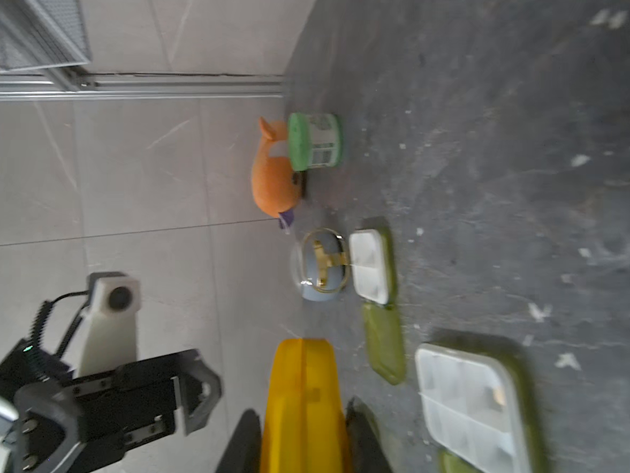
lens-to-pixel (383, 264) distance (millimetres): 345
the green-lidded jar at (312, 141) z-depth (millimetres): 431
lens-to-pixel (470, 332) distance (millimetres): 256
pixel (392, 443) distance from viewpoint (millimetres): 398
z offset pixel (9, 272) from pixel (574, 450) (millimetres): 508
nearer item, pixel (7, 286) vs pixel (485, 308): pixel (485, 308)
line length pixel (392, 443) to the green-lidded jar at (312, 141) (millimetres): 329
